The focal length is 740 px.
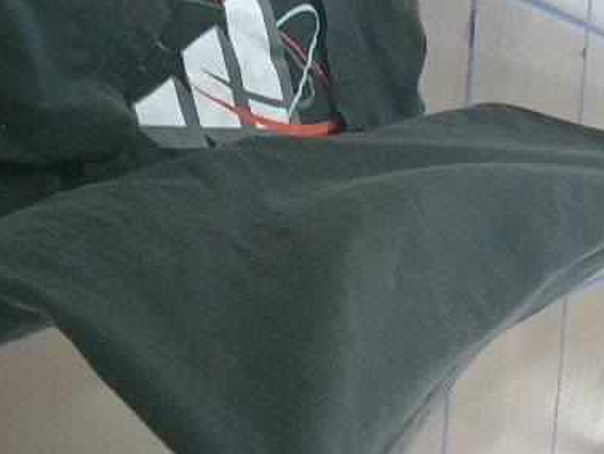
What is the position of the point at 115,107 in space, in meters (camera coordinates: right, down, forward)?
(-0.103, -0.066, 0.406)

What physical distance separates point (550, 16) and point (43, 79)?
799 millimetres

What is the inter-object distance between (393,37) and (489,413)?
0.532m

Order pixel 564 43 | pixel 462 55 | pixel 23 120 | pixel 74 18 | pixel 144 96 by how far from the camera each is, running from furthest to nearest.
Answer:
pixel 564 43, pixel 462 55, pixel 144 96, pixel 74 18, pixel 23 120

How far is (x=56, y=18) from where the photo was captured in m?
0.369

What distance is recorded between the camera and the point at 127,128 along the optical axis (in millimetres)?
417

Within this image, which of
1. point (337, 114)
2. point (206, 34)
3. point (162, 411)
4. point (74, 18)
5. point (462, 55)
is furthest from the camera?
point (462, 55)

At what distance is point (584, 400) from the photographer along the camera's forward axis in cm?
132.3

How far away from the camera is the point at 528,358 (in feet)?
3.456

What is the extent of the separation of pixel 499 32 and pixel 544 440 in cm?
63.7

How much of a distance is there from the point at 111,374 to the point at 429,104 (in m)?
0.593

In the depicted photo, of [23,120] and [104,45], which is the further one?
[104,45]

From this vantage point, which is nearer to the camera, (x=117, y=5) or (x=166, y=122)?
(x=117, y=5)

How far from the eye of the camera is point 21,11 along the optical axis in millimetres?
347

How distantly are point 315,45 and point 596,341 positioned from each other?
99.5cm

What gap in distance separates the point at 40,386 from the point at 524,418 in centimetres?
83.7

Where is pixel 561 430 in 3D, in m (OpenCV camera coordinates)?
(0.415, 0.326, 1.232)

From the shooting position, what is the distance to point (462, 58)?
2.579 ft

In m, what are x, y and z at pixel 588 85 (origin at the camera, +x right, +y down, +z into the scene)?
(0.431, -0.214, 1.146)

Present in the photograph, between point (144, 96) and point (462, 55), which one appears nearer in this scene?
point (144, 96)

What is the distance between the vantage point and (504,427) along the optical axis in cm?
100.5

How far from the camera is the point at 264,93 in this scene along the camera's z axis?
51.8 centimetres

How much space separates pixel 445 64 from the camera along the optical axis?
754mm
